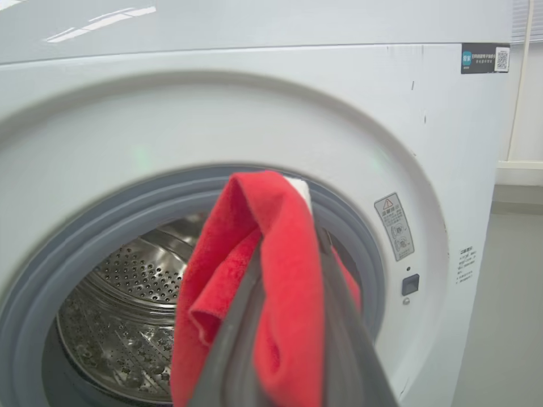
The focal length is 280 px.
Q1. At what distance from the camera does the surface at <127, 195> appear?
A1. around 0.196 m

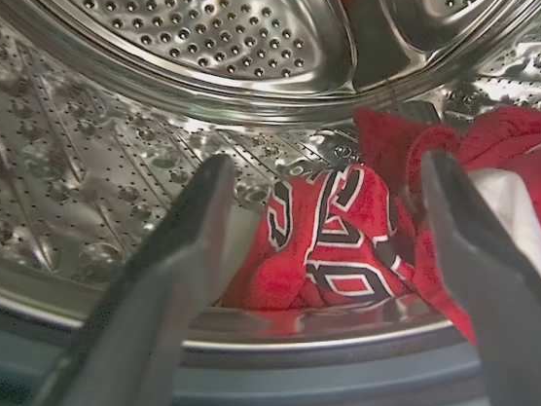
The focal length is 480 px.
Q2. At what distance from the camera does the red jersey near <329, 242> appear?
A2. around 0.252 m

